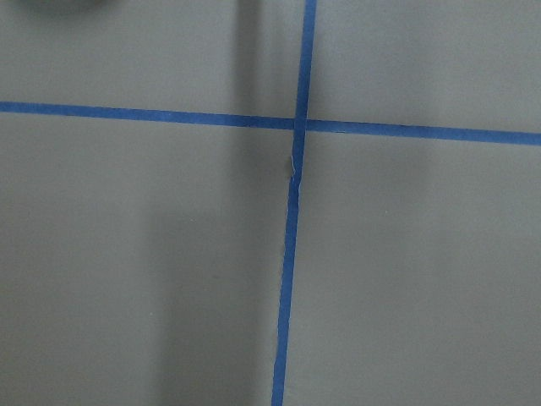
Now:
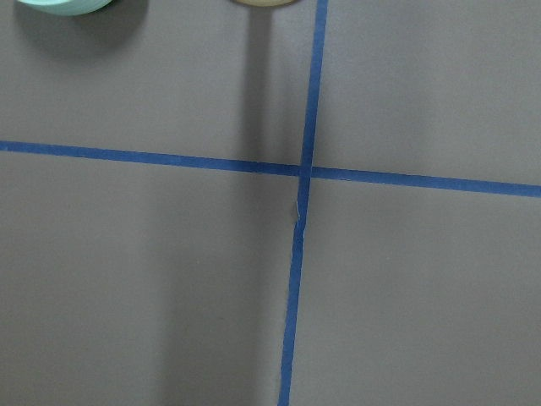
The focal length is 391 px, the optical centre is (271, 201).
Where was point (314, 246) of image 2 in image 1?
[310, 201]
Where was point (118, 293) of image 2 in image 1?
[111, 254]
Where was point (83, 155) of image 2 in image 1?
[72, 113]
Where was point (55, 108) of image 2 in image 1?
[42, 66]
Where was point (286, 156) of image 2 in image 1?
[279, 110]
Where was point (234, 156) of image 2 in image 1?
[227, 111]
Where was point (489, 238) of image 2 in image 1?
[490, 188]
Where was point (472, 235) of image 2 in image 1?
[473, 186]
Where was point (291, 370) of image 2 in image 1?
[288, 327]
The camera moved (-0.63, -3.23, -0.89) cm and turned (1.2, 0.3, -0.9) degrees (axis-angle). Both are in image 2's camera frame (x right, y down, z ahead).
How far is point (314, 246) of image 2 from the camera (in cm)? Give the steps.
In image 1: (310, 201)
Lens distortion: small
Corrected for the turn = (310, 201) rotated by (-1.2, -0.3, 0.9) degrees = (308, 210)
Parallax in y = 210 - 246 = -36 px
Pixels from centre = 210 - 201 = 9 px
Depth = (focal length * move down - pixels from centre * move ahead) / parallax = (391 * (-3.23) - 9 * (-0.89)) / (-36) = (-1262.93 - (-8.01)) / (-36) = -1254.92 / (-36) = 34.9 cm
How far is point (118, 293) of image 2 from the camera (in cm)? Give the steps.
In image 1: (111, 254)
Lens distortion: small
Corrected for the turn = (111, 254) rotated by (-1.2, -0.3, 0.9) degrees = (107, 260)
Parallax in y = 260 - 293 = -33 px
Pixels from centre = 260 - 201 = 59 px
Depth = (focal length * move down - pixels from centre * move ahead) / parallax = (391 * (-3.23) - 59 * (-0.89)) / (-33) = (-1262.93 - (-52.51)) / (-33) = -1210.42 / (-33) = 36.7 cm
